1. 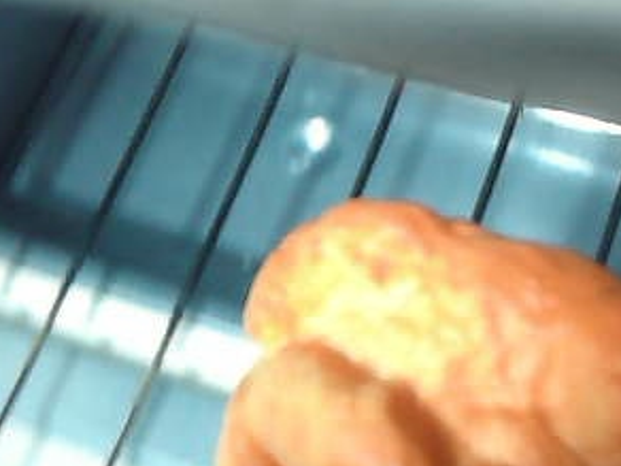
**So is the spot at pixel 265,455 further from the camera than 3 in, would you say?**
Yes.

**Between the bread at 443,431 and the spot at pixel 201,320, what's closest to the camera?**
Between the bread at 443,431 and the spot at pixel 201,320, the one closer to the camera is the bread at 443,431.

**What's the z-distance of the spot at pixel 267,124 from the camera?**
The camera's distance to the spot at pixel 267,124 comes out to 9.7 in.

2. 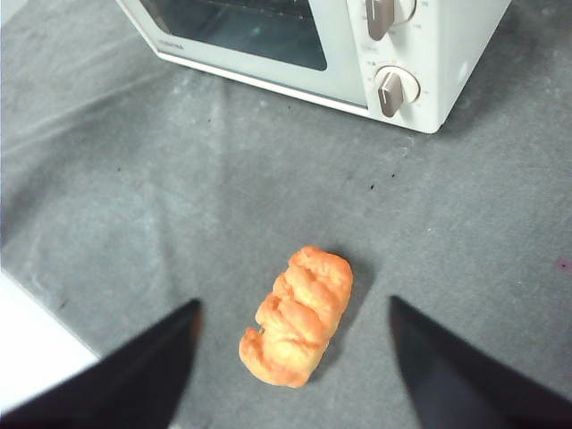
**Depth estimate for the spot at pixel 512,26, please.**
The camera sees the spot at pixel 512,26 at a depth of 15.9 in.

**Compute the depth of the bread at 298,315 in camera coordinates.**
In this image, the depth of the bread at 298,315 is roughly 11.6 in.

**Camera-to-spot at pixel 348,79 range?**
In camera coordinates, the spot at pixel 348,79 has a depth of 13.4 in.

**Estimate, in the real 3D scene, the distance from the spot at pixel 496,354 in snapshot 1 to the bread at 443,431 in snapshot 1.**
The distance separating the spot at pixel 496,354 in snapshot 1 and the bread at 443,431 in snapshot 1 is roughly 0.4 in.

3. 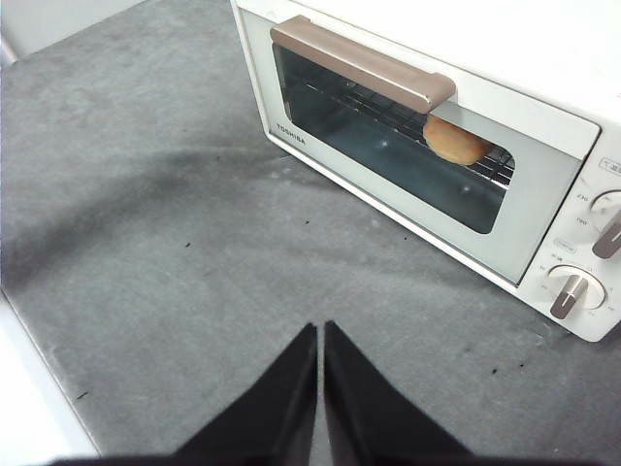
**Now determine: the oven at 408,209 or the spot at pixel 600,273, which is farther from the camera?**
Depth comparison of the oven at 408,209 and the spot at pixel 600,273: the farther is the oven at 408,209.

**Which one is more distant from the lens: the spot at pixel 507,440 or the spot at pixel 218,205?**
Of the spot at pixel 507,440 and the spot at pixel 218,205, the one sitting further away is the spot at pixel 218,205.

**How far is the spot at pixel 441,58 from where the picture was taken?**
The estimated depth of the spot at pixel 441,58 from the camera is 10.0 in.

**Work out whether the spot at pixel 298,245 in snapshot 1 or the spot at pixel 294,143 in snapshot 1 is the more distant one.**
Comparing the spot at pixel 298,245 in snapshot 1 with the spot at pixel 294,143 in snapshot 1, the object at greater depth is the spot at pixel 294,143 in snapshot 1.

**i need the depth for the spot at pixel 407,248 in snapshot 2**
Measured from the camera, the spot at pixel 407,248 in snapshot 2 is 13.2 in away.

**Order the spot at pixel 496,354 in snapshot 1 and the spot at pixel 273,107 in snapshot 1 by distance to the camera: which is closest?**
Of the spot at pixel 273,107 in snapshot 1 and the spot at pixel 496,354 in snapshot 1, the one nearer the lens is the spot at pixel 496,354 in snapshot 1.

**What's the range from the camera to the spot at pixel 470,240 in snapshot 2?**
The camera is separated from the spot at pixel 470,240 in snapshot 2 by 12.7 in.

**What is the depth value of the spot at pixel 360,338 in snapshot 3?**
By my estimate, the spot at pixel 360,338 in snapshot 3 is 14.6 in from the camera.

